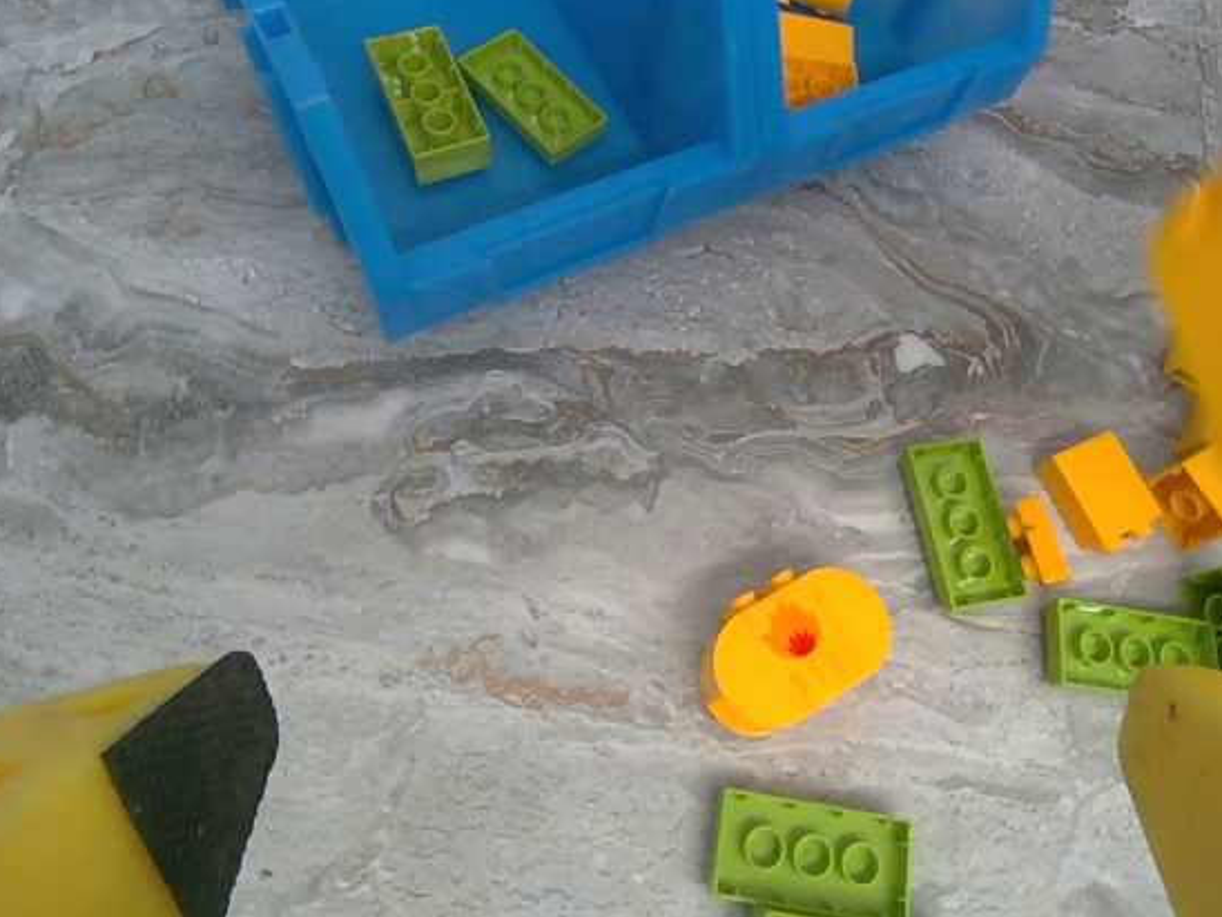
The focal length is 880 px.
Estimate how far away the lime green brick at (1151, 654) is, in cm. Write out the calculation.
Actual size ≈ 6.4 cm
Edge pixels: (1045, 639), (1215, 663)
Size in pixels = sqrt((1215 - 1045)^2 + (663 - 639)^2) = 172 px
Distance = focal length * actual size / size in pixels = 880 * 6.4 / 172 = 32.7 cm
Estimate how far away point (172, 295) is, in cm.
33.4
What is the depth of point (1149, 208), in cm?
42.8
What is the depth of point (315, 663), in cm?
28.9
